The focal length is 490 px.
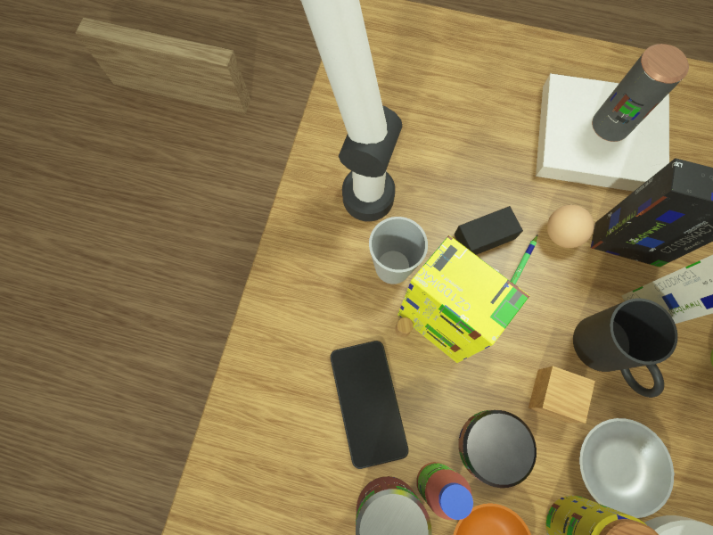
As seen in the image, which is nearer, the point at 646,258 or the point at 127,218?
the point at 646,258

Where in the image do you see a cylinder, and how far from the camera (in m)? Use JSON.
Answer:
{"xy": [404, 326], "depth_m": 0.607}

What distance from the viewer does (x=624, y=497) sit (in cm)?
57.5

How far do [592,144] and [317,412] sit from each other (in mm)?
517

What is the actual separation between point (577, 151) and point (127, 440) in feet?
4.729

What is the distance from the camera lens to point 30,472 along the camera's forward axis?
1448 millimetres

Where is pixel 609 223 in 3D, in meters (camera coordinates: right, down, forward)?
(0.323, -0.056, 0.629)

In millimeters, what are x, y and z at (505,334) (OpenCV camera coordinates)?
(193, 87, 636)

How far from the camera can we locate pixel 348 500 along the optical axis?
582 mm

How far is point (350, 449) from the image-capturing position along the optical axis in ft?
1.936

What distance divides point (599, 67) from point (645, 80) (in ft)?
0.691

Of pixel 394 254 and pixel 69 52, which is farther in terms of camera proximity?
pixel 69 52

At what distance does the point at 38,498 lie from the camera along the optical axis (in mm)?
1428

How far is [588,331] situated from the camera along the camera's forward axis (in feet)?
1.940

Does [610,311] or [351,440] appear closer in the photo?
[610,311]

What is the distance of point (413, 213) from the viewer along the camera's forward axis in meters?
0.685

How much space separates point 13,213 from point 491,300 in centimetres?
179.3

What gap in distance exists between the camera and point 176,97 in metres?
1.796

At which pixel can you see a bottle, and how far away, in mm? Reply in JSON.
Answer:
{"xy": [445, 491], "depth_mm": 460}

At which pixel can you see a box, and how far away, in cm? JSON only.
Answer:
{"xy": [460, 301], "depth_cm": 46.9}
